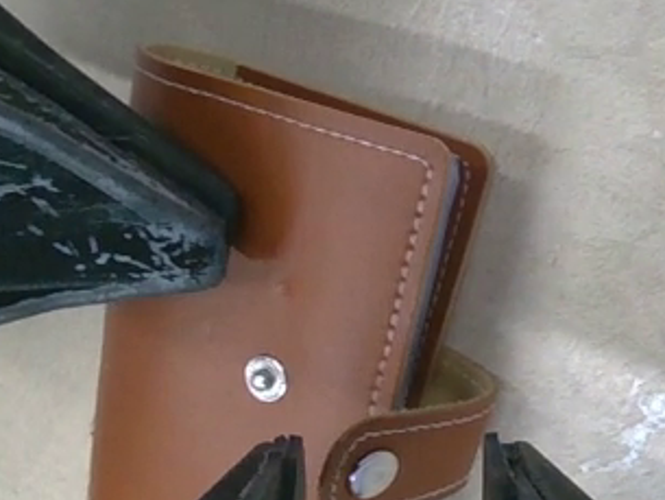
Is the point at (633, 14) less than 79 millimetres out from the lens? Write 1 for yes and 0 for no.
0
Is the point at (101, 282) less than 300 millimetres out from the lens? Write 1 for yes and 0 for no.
1
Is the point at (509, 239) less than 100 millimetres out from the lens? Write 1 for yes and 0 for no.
0
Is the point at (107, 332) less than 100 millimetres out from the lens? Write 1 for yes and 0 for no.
0
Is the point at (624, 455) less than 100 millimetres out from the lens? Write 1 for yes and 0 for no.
0
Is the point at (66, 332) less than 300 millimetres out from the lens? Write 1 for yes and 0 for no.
1
